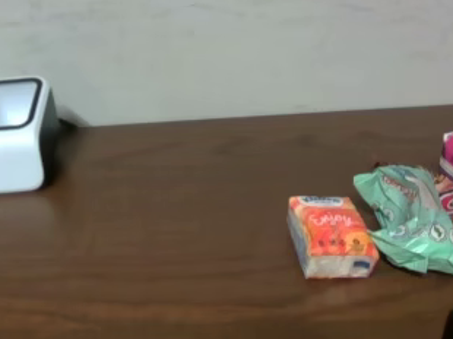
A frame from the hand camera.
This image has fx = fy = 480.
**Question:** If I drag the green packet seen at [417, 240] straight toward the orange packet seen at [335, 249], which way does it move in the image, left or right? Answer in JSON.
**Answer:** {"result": "left"}

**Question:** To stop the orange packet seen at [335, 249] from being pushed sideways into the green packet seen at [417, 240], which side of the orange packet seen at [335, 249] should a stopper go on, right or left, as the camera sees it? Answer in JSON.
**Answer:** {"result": "right"}

